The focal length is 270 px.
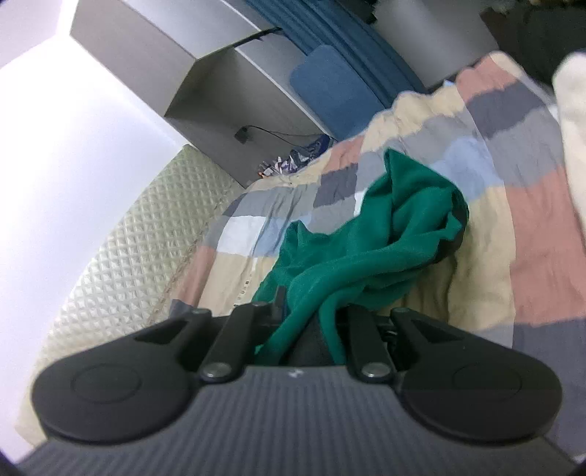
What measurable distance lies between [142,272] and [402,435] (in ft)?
4.01

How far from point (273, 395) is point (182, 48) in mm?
1461

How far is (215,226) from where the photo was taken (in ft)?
3.58

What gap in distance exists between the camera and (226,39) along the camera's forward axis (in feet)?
4.27

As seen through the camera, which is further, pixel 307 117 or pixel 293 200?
pixel 307 117

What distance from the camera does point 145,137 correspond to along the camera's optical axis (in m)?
1.34

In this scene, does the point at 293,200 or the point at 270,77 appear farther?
the point at 270,77

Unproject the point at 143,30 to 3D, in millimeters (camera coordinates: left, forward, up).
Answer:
(807, 966, 1030)

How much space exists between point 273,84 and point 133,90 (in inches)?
34.38

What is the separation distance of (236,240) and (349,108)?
102.8 centimetres

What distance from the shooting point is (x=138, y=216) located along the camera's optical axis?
109.4 centimetres

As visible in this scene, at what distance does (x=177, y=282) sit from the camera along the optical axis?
111.4 cm

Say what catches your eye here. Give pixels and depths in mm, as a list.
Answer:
- quilted headboard [128, 234]: 1039 mm
- blue cushion [330, 88]: 1434 mm
- patchwork bedspread [513, 238]: 286 mm

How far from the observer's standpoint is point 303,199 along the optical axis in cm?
98.9

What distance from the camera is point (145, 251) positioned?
1069mm

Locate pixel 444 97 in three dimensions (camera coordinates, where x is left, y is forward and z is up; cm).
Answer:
(-41.7, 63.4, 37.2)

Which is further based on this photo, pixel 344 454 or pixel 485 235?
pixel 485 235

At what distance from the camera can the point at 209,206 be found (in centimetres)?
136.1
